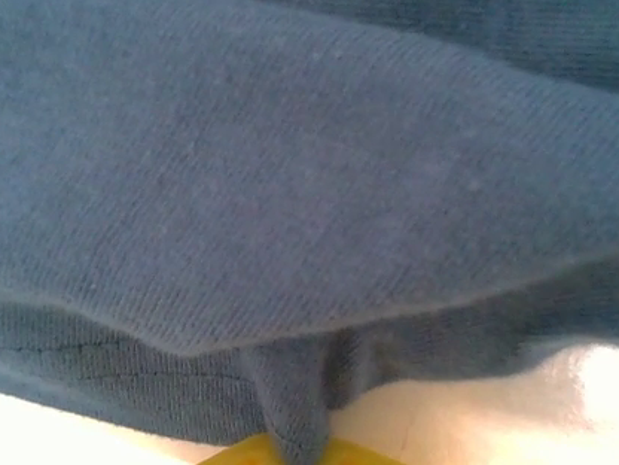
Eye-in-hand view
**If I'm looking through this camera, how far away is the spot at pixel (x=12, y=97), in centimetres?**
Around 7.0 centimetres

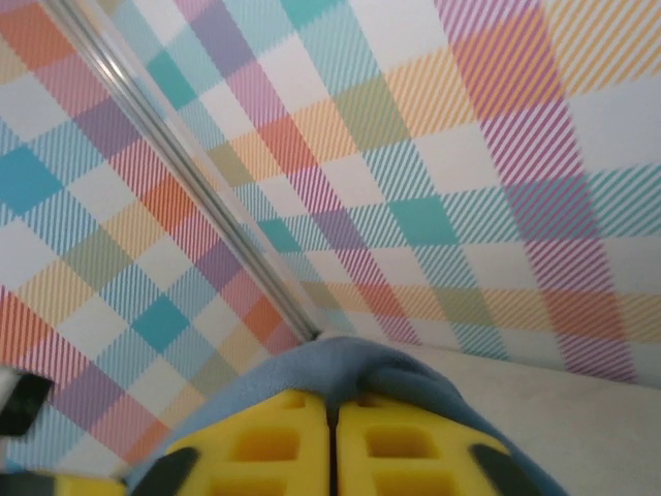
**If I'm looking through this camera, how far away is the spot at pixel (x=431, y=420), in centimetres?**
Around 7.1 centimetres

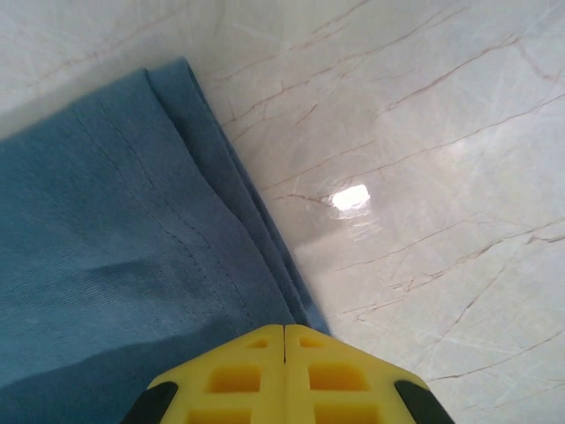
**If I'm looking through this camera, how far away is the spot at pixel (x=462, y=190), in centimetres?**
Around 11.1 centimetres

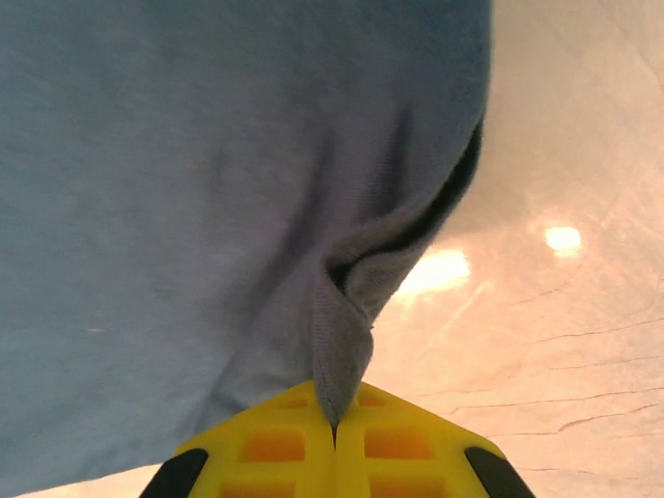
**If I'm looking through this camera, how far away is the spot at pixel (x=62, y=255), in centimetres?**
Around 11.7 centimetres

